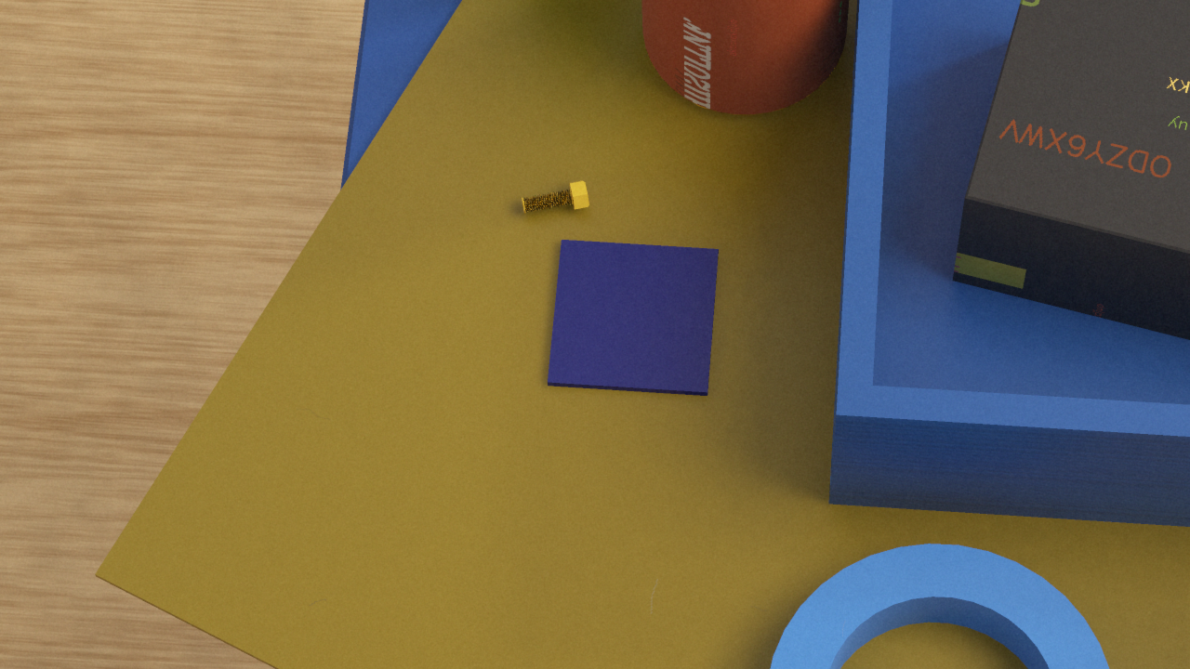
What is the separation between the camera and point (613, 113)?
4.050ft

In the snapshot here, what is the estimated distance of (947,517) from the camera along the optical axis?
3.818 ft

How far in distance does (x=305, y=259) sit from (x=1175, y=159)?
0.306 metres

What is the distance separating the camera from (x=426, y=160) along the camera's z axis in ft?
4.031

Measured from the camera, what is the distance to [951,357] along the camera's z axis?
1186 millimetres

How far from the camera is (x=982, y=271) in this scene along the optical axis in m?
1.185

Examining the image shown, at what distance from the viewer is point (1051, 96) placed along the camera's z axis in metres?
1.156

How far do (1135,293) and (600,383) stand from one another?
0.186 metres

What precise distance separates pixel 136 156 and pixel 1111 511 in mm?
904

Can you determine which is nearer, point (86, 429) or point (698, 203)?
point (698, 203)

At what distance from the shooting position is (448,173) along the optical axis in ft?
4.022

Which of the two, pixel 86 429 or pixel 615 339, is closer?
pixel 615 339

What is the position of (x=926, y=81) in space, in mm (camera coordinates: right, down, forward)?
(119, -91, 1233)

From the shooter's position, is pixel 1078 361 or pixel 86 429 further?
pixel 86 429

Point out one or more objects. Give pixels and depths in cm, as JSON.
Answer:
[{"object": "tile", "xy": [633, 318], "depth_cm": 119.6}]

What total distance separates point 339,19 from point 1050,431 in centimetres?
93.9

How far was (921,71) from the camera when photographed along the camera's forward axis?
1.235 meters

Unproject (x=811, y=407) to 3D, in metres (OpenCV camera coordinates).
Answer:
(0.075, 0.025, 1.183)
